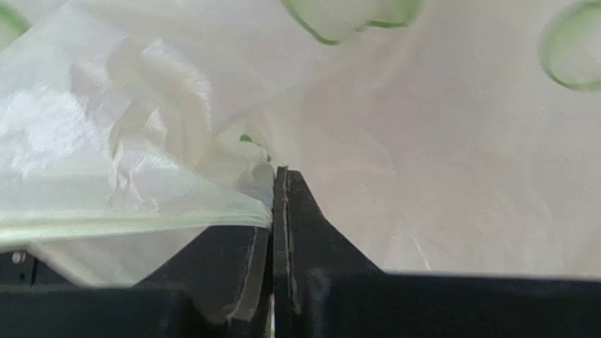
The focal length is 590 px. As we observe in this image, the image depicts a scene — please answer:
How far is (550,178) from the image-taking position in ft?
1.05

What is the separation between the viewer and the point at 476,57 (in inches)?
12.15

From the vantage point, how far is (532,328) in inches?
1.34

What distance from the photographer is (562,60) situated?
316mm

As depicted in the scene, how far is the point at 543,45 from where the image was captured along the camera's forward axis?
0.32m

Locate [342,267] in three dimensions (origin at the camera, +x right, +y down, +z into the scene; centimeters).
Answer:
(0.6, 1.4, 8.5)

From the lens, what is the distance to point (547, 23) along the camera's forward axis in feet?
1.03

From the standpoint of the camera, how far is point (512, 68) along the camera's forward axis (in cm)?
31.4

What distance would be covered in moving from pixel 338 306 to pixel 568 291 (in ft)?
0.04

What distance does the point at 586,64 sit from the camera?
31.5 centimetres

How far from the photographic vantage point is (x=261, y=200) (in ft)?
0.39

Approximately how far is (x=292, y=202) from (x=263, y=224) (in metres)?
0.01

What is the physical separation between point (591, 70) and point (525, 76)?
35mm

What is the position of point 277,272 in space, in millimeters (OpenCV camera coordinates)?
(-3, 15, 85)

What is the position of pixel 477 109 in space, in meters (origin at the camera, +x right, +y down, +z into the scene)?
(0.093, -0.032, 0.311)
